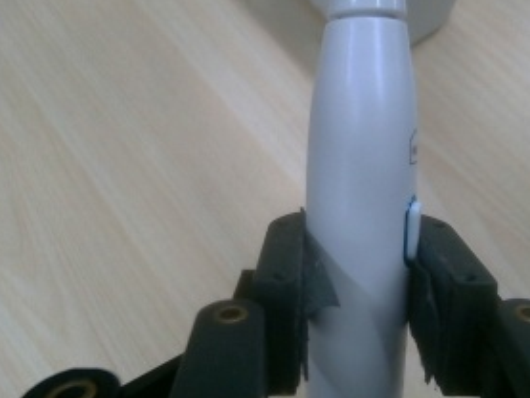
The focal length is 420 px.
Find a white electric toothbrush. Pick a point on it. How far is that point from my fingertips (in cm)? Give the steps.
Where the fingertips would meet: at (349, 242), depth ~ 11.2 cm
White electric toothbrush: at (360, 161), depth ~ 8.2 cm
Ahead = object depth - fingertip depth = 8.2 - 11.2 = -3.0 cm
Right of the fingertips ~ 0.0 cm
Down from the fingertips ~ -1.8 cm
Straight-line distance = sqrt(ahead**2 + right**2 + down**2) = sqrt((-3.0)**2 + 0.0**2 + (-1.8)**2) = 3.5 cm
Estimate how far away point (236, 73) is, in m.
0.24
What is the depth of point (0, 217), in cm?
21.1
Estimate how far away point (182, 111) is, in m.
0.23
